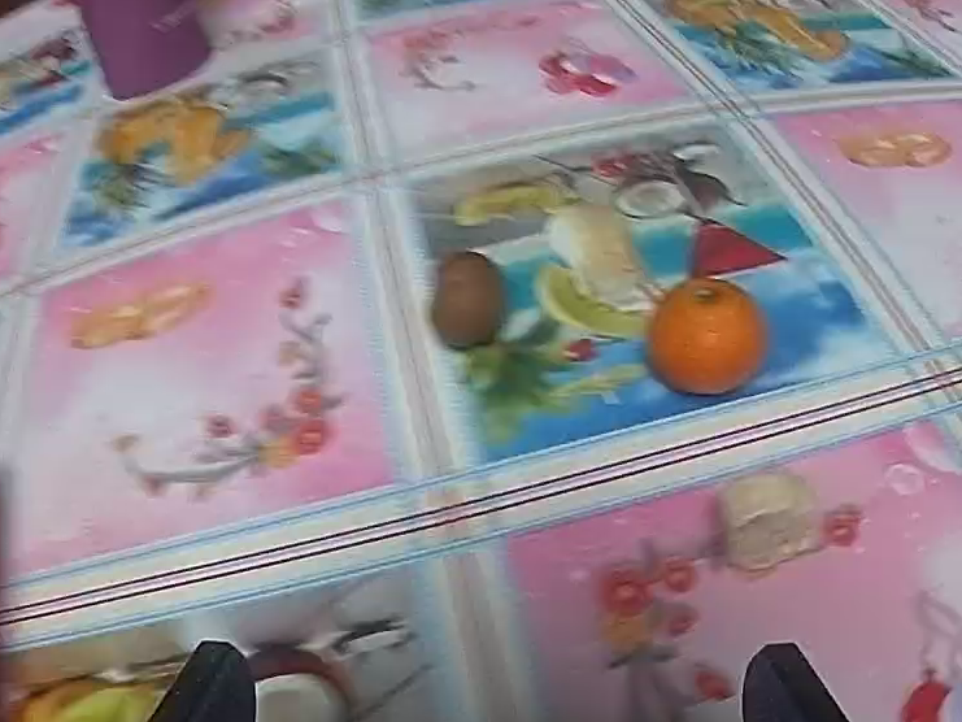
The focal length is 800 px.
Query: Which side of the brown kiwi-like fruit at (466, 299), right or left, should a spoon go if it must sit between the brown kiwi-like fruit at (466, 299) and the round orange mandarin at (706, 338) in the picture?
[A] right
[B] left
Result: A
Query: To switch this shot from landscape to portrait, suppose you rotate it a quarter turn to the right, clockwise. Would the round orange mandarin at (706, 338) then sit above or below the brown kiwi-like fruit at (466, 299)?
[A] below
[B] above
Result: A
